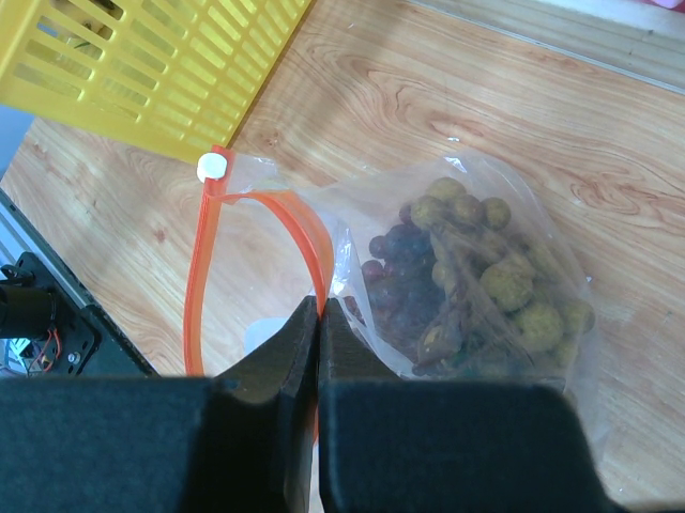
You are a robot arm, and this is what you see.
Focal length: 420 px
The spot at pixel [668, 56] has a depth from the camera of 26.4 centimeters.
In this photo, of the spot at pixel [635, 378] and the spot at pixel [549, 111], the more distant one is the spot at pixel [549, 111].
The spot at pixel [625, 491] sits 26.5 centimeters from the camera.
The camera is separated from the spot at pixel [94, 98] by 30.0 centimeters.
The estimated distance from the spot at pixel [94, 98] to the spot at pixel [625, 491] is 45.1 centimeters.
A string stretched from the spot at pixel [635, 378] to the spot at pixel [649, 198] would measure 12.3 centimeters.
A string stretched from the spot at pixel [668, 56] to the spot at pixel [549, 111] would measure 7.5 centimeters.
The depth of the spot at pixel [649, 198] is 28.5 centimeters.
